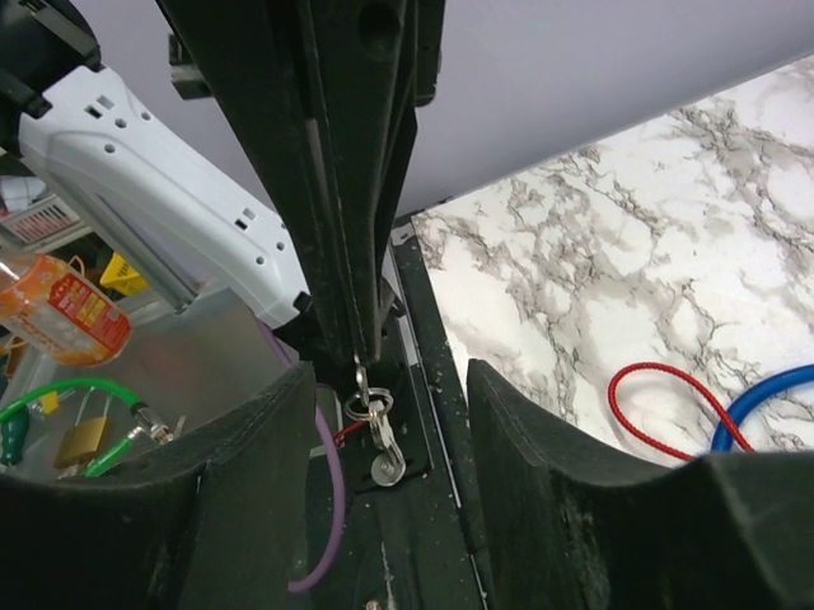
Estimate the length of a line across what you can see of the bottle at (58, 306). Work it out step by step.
Actual size ≈ 10.0 cm
Edges: (34, 345), (79, 275)
Size in pixels = √((79 - 34)² + (345 - 275)²) = 83 px
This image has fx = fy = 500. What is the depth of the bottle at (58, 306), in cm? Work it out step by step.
Depth = focal length · actual size / size in pixels = 500 · 10.0 / 83 = 60.2 cm
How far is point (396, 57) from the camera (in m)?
0.096
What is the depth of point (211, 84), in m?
0.094
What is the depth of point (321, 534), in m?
0.396
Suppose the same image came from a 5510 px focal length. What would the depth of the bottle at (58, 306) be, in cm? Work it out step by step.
Depth = focal length · actual size / size in pixels = 5510 · 10.0 / 83 = 663.9 cm
